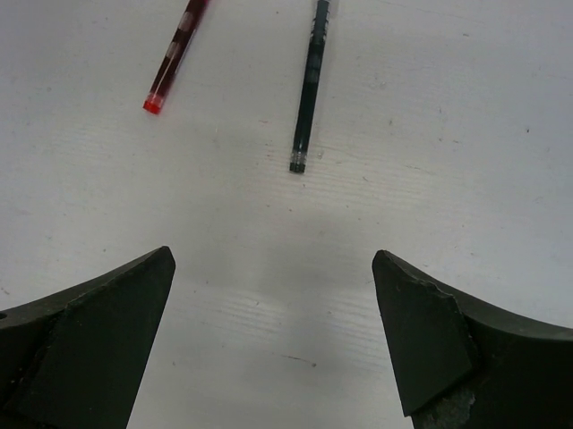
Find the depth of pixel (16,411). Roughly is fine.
~7 cm.
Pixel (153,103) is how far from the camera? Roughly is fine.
~21 cm.
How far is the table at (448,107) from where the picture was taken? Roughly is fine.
~21 cm.
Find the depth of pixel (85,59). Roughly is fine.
~22 cm.
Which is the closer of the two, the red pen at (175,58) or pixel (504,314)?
Pixel (504,314).
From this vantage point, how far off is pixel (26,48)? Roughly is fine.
~22 cm.
